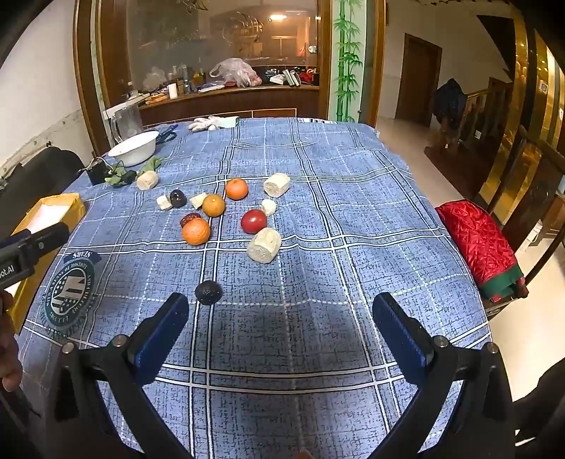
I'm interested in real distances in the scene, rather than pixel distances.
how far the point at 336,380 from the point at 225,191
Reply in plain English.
My estimate is 30 centimeters.
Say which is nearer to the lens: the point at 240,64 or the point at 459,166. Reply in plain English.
The point at 240,64 is closest.
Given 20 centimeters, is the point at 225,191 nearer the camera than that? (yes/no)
No.
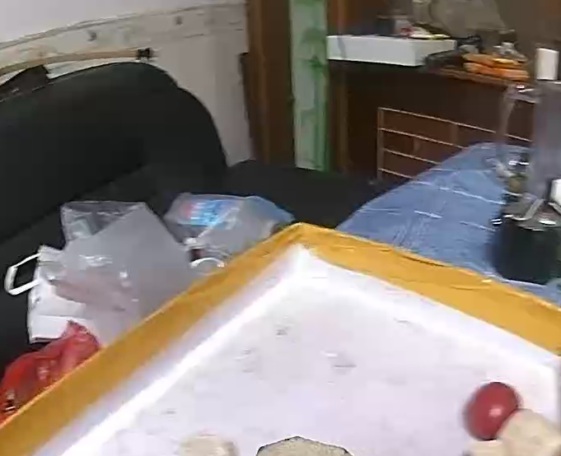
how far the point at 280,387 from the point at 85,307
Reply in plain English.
My estimate is 42 centimeters.
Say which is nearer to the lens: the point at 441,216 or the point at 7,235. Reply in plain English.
The point at 441,216 is closest.
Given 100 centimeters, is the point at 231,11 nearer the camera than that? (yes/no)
No.
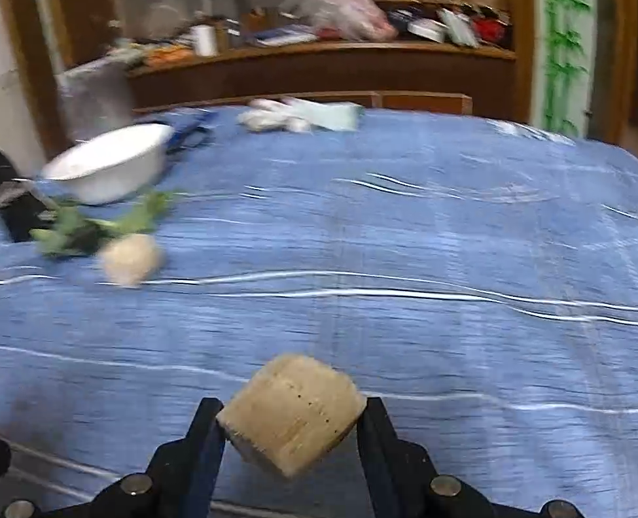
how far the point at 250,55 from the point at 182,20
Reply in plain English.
My estimate is 40 centimeters.
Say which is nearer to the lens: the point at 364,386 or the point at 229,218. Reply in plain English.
The point at 364,386 is closest.
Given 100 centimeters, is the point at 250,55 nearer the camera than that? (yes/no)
Yes.
